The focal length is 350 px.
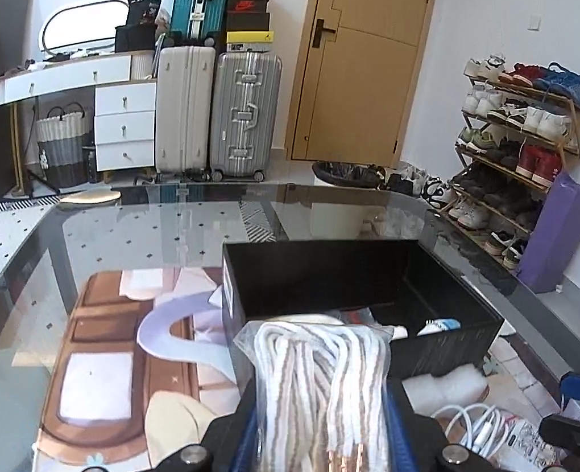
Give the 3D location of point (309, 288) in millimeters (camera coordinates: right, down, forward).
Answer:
(16, 44, 288)

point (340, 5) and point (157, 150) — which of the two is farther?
point (340, 5)

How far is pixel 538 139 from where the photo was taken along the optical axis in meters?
1.21

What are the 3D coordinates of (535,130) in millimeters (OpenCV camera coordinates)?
(1042, -516, 1209)

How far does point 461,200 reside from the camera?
188.9cm

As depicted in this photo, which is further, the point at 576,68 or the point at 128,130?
the point at 128,130

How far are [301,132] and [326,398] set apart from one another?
247.9 centimetres

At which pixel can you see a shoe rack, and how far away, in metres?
(516, 146), 1.462 metres

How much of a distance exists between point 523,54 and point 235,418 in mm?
2172

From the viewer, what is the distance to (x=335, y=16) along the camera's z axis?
2.07 m

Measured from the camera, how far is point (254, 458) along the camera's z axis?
8.3 centimetres

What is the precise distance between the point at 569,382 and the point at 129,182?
2014 millimetres

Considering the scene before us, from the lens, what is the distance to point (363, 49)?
7.309 ft

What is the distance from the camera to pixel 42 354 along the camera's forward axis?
0.730 feet

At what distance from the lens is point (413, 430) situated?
0.260 ft

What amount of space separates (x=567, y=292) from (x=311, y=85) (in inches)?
79.44

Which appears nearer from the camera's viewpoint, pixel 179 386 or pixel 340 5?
pixel 179 386

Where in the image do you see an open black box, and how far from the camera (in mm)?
[442, 343], 192 mm

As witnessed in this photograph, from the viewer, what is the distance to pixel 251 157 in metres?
1.93
